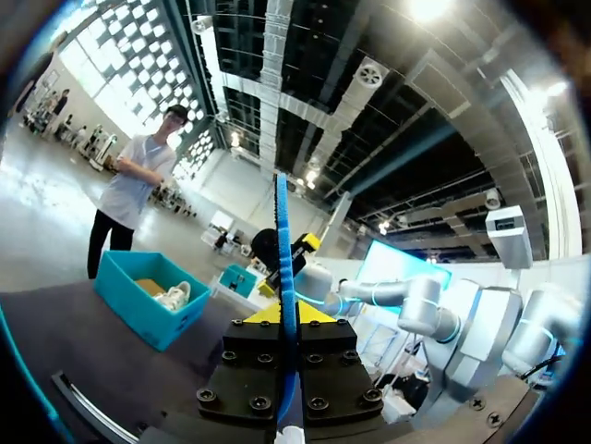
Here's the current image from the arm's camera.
What is the distance between point (402, 359) and point (297, 166), measured point to point? Report lengths in m. 6.46 metres
Is point (297, 166) more remote from the camera than point (212, 94)? Return a boolean. true
distance from camera to point (404, 191)? Report lengths in m. 4.69 metres
In the actual world, point (457, 191) is how far from point (245, 104)? Report lengths in m. 6.06 metres
I'd like to know which is nearer the camera: point (133, 258) or point (402, 359). point (133, 258)
Give me the range from the camera to point (457, 191). Report lengths in m. 3.27 metres
depth from camera for point (245, 104)
Report lengths in m. 4.80 metres
What's the spatial distance between point (212, 94) and point (404, 191)? Report lengths in m. 6.33 metres
